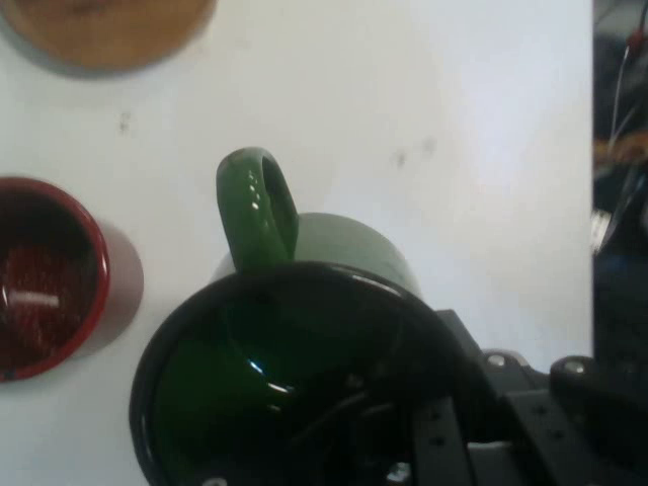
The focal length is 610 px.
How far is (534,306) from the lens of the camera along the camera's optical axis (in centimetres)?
41.7

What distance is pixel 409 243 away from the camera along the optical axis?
0.415m

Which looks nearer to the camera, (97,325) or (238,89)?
(97,325)

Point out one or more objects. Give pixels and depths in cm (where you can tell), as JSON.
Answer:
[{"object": "red mug", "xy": [45, 278], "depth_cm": 39.5}, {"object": "green mug", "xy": [303, 344]}]

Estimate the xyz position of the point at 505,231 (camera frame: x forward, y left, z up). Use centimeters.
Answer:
(41.9, -12.3, 0.7)

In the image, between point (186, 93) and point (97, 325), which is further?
point (186, 93)

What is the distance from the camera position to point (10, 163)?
0.405m

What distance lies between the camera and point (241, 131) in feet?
1.362

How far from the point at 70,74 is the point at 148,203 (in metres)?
0.101

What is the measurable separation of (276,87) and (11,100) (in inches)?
6.88

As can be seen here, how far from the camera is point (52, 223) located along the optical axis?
375 mm

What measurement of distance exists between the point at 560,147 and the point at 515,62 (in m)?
0.067

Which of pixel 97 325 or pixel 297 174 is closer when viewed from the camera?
pixel 97 325

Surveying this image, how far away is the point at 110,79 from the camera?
1.357ft

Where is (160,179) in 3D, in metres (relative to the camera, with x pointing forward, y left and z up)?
(0.409, 0.109, 0.042)

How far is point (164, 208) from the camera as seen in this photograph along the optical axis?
408mm

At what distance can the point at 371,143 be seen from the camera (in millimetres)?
419

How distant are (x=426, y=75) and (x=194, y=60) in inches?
6.26
